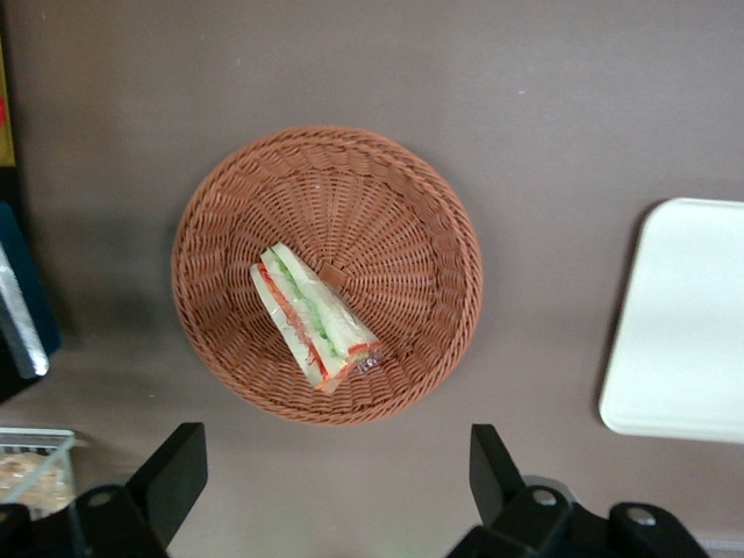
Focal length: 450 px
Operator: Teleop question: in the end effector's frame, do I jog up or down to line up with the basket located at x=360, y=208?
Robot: up
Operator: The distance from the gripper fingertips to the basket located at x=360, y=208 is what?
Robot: 30.8 cm
